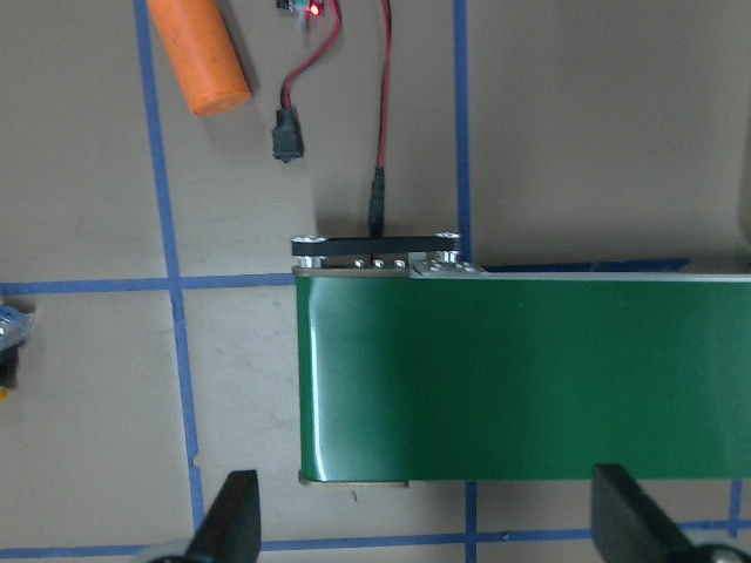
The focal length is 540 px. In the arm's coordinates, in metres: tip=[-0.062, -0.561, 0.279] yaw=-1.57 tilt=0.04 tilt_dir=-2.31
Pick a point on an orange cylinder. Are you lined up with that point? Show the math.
Orange cylinder: at (191, 28)
Going straight down, the gripper lands at: (389, 321)
Gap right in the image ≈ -0.130 m
Gap up in the image ≈ 0.204 m
Image right, in the arm's axes = (cos(yaw), sin(yaw)) = (cos(-1.57), sin(-1.57)) = (0.001, -1.000)
Image up, in the arm's axes = (-sin(yaw), cos(yaw)) = (1.000, 0.001)
Move = gap right × image right + gap up × image up = -0.130 × (0.001, -1.000) + 0.204 × (1.000, 0.001) = (0.204, 0.130) m
Goal = tip + move = (-0.062, -0.561) + (0.204, 0.130) = (0.142, -0.431) m
Length of the move = √(0.204² + 0.130²) = 0.242 m
Lined up (within 0.02 m)? 0.242 ≥ 0.02, so no
